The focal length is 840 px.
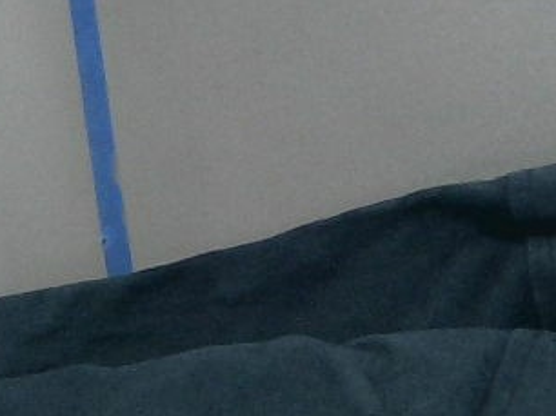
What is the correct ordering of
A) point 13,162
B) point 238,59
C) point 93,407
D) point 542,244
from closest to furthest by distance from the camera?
point 542,244 < point 93,407 < point 238,59 < point 13,162

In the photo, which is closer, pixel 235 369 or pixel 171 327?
pixel 235 369

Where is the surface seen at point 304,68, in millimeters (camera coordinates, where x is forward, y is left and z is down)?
(270, -8, -44)

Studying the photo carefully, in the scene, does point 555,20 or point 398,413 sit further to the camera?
point 555,20

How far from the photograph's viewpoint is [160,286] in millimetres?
268

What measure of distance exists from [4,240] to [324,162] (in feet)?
0.39

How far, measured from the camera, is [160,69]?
0.29 metres

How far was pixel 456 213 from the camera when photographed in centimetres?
24.1

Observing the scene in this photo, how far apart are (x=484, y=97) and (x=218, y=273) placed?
9.6 centimetres

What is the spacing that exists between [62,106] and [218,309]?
0.10 metres

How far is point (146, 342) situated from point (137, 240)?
3.5cm

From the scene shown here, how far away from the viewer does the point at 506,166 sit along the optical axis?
0.25 m

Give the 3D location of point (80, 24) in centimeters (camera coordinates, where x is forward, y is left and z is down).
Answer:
(29.8, 7.0, -6.5)

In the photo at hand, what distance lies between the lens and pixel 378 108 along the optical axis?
0.26m

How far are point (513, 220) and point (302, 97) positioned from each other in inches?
3.03

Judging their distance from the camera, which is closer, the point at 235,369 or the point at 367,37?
the point at 235,369

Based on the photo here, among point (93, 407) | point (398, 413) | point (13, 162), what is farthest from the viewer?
point (13, 162)

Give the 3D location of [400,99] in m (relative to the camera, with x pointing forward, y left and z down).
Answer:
(0.259, -0.037, -0.033)

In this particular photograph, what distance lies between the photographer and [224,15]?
281 millimetres

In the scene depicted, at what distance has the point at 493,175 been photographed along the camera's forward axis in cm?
24.8

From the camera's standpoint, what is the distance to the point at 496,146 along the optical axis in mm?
249

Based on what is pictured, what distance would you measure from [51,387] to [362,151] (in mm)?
124

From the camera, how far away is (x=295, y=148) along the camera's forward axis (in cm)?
26.7
